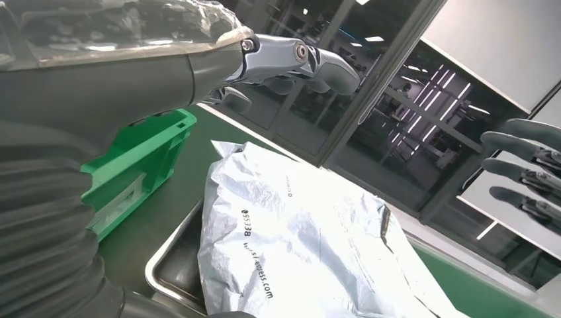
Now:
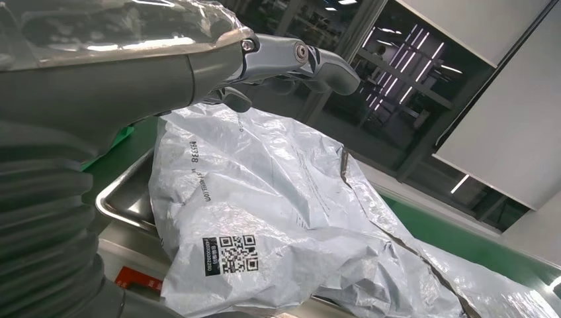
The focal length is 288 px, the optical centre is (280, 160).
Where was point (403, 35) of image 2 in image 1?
[429, 73]
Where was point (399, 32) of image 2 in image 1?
[425, 71]
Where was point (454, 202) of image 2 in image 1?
[481, 250]
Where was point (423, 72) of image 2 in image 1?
[448, 111]
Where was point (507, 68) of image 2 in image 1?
[540, 114]
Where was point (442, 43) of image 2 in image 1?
[469, 84]
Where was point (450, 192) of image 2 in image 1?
[476, 238]
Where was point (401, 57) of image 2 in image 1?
[426, 95]
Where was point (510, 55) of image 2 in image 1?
[544, 102]
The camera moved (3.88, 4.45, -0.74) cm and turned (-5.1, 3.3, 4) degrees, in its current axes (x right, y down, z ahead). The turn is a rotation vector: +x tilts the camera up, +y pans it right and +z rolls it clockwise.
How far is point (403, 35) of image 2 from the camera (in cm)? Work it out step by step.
Same point in image 1: (429, 73)
Lens distortion: small
Corrected for the turn = (429, 73) rotated by (5.1, -3.3, -4) degrees = (406, 37)
Disparity in x = 406 - 403 = 3 px, too small to triangulate
Estimated depth ~ 242.6 cm
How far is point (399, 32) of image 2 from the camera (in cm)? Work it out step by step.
Same point in image 1: (425, 71)
Lens distortion: small
Corrected for the turn = (425, 71) rotated by (5.1, -3.3, -4) degrees = (402, 35)
Disparity in x = 402 - 399 = 3 px, too small to triangulate
Estimated depth ~ 241.8 cm
